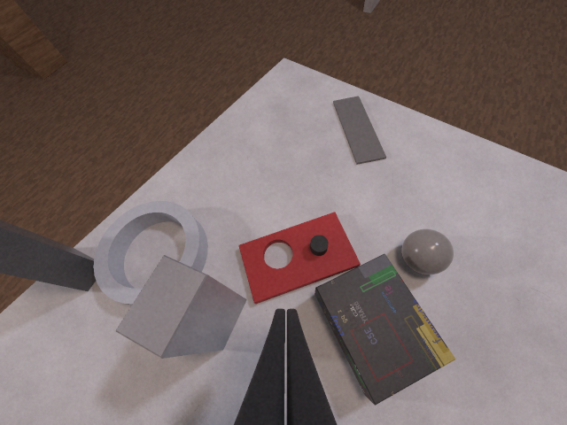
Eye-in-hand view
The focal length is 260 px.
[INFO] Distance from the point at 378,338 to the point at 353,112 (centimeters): 26.3 centimetres
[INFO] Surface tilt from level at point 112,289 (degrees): 0 degrees
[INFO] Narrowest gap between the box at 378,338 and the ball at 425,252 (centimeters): 1.9 centimetres
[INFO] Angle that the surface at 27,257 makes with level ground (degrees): 90 degrees
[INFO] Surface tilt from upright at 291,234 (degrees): 90 degrees
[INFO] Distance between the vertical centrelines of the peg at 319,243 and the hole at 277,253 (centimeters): 4.0 centimetres
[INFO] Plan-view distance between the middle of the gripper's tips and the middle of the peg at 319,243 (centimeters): 7.1 centimetres
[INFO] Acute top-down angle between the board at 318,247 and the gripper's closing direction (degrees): 19 degrees
